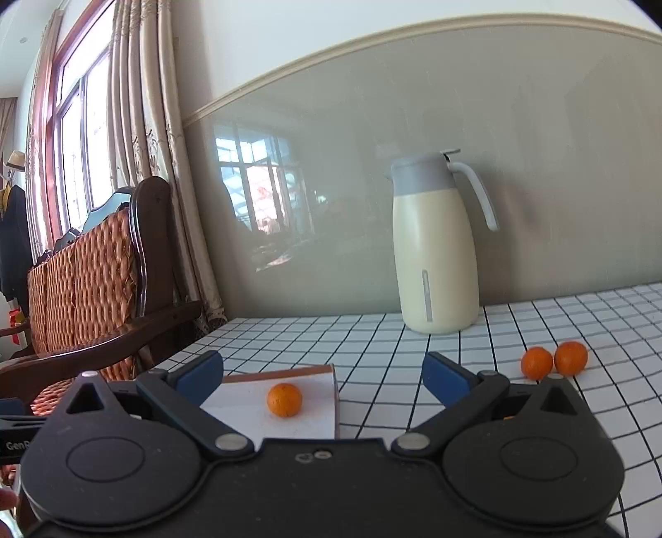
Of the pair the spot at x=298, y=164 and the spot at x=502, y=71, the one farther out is the spot at x=298, y=164.
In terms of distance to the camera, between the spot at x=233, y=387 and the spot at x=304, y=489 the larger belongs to the spot at x=233, y=387.
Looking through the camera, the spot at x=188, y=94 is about 723 mm away.
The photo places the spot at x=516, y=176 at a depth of 466 mm.
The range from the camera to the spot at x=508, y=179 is 474 mm.
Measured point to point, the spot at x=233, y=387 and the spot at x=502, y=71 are 697 mm apart.
